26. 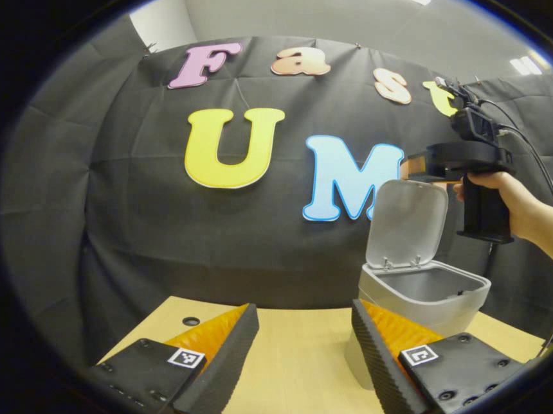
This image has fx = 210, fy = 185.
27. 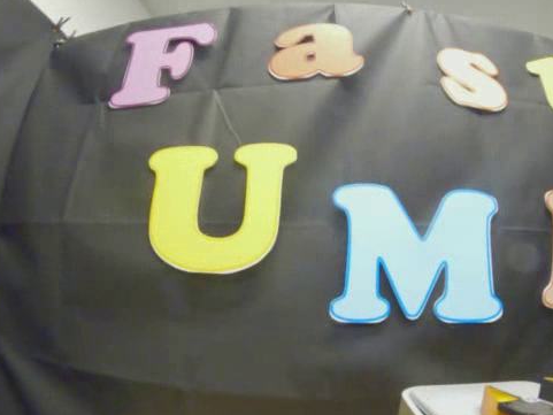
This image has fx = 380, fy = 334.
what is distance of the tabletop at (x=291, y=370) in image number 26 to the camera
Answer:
32.5 centimetres
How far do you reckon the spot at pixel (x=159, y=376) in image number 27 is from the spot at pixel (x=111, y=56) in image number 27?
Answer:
106.6 centimetres
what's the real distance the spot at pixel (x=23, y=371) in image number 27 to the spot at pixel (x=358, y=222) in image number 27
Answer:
96.6 centimetres
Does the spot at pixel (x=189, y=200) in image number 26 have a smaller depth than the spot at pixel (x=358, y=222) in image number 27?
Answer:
yes
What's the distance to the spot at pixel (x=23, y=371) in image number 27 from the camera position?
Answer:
72.2 centimetres
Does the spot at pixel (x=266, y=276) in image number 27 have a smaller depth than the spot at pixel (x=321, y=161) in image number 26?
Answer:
no
